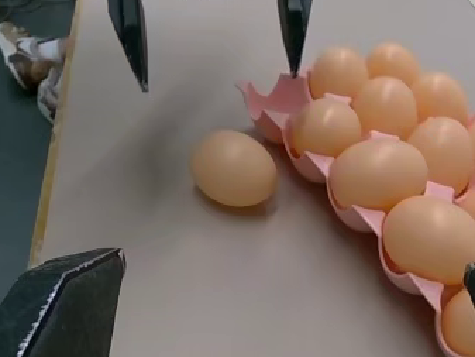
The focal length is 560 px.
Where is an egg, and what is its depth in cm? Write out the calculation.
Pixel: (234, 168)
Edge pixels: (190, 169), (276, 169)
Size in pixels = 276 - 190 = 86 px
Real size: about 4.6 cm
Distance = focal length * real size / size in pixels = 560 * 4.6 / 86 = 30.0 cm
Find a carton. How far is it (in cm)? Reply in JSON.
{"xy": [264, 106], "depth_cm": 35.5}
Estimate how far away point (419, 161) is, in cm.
28.0
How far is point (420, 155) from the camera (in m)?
0.283
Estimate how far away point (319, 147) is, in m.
0.300
